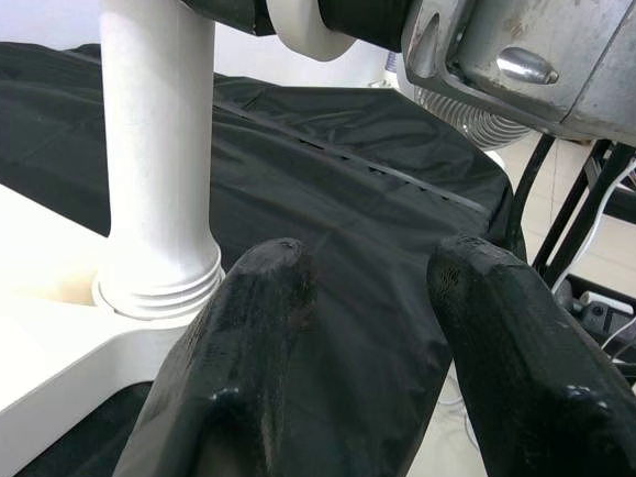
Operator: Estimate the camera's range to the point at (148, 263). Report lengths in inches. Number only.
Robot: 7.8
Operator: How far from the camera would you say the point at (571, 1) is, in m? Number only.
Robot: 0.080
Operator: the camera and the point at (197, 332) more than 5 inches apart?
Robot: no
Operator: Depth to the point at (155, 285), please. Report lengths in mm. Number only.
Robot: 198
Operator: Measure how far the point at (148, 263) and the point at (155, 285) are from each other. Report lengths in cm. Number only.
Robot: 1.0
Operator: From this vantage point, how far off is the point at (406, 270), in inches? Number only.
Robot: 12.3
